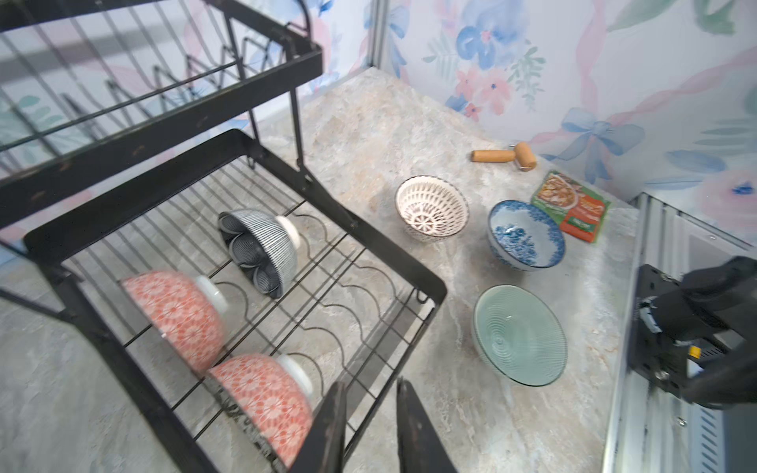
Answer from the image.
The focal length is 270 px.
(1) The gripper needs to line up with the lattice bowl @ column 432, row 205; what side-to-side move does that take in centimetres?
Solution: 10.1 right
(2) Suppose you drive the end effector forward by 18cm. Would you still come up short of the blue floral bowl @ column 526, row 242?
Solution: yes
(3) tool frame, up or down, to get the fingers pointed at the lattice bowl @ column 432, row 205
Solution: down
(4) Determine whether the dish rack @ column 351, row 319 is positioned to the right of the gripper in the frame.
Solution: no
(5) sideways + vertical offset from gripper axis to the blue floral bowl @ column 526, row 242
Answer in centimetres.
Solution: 25.8 right, 11.4 down
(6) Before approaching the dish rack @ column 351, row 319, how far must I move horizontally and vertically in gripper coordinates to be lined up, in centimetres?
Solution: 2.9 left, 15.8 down
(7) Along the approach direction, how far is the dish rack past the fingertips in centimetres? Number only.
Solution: 20.7
